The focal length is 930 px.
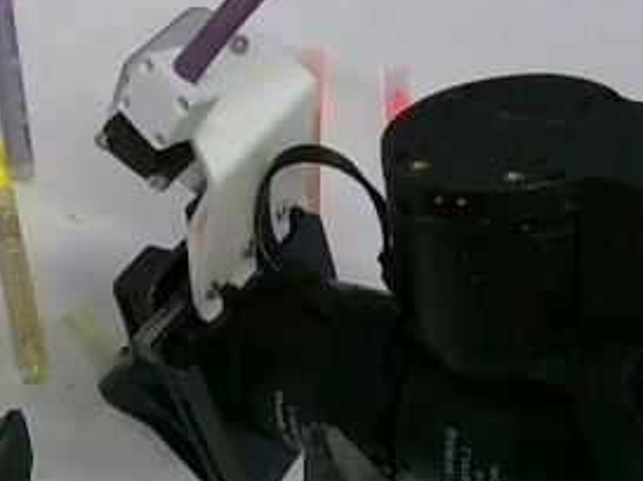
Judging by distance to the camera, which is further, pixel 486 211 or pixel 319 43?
pixel 319 43

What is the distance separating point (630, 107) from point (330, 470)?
12.5 cm

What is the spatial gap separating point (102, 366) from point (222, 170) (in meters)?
0.17

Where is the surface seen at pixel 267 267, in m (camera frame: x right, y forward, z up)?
(-0.017, 0.289, -0.009)

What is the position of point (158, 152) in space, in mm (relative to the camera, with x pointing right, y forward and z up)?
(-44, 251, 24)

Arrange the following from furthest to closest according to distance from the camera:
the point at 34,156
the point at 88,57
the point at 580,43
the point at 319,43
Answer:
1. the point at 580,43
2. the point at 319,43
3. the point at 88,57
4. the point at 34,156

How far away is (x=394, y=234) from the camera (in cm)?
22.5

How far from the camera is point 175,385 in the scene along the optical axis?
0.28 m

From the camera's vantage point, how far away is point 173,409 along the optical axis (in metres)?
0.33

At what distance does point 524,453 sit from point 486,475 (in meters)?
0.01

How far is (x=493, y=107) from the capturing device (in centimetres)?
22.5

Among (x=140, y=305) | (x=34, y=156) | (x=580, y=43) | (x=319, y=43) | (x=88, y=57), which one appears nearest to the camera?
(x=140, y=305)

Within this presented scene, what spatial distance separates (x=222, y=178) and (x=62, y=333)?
0.17m

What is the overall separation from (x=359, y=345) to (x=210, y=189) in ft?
0.20

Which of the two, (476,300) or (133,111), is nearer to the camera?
(476,300)

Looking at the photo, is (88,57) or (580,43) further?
(580,43)

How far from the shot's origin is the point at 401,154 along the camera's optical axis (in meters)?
0.22

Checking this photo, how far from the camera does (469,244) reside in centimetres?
20.9

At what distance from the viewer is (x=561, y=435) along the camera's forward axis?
23.2cm

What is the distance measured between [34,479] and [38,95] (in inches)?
6.76

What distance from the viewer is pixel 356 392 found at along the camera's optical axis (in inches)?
10.37

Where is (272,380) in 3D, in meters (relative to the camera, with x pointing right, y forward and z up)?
(-0.015, 0.280, -0.043)

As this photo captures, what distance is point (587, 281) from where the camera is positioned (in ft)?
0.70
